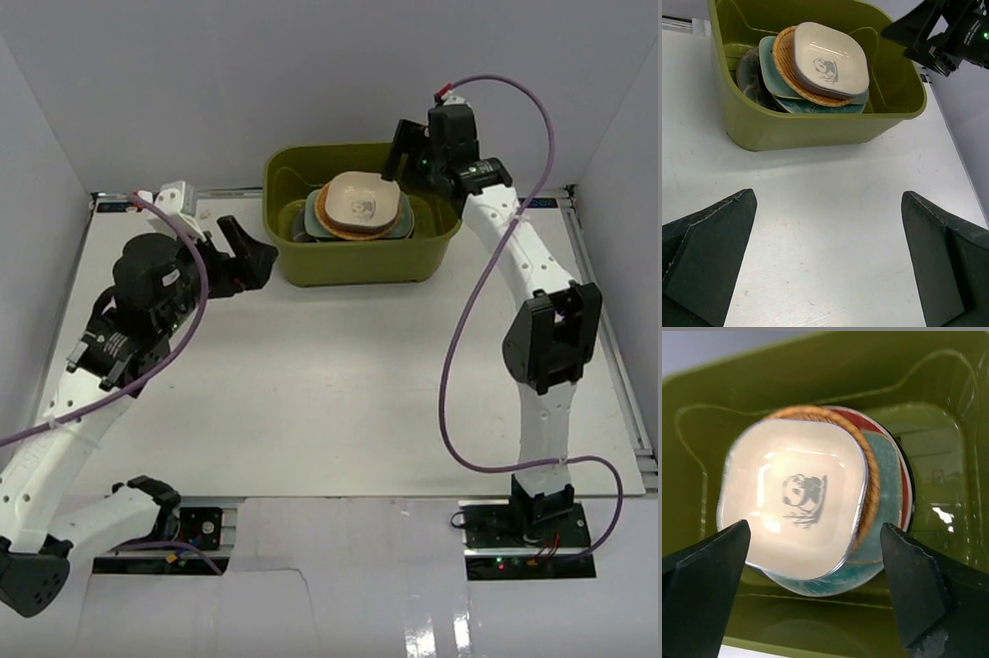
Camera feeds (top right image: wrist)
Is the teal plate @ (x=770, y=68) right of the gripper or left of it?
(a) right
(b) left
(b) left

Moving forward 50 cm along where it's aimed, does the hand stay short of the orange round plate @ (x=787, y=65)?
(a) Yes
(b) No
(b) No

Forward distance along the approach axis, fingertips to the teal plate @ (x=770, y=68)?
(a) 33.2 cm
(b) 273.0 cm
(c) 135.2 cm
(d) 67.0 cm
(a) 33.2 cm

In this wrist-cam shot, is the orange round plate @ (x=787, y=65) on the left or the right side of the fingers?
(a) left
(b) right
(a) left

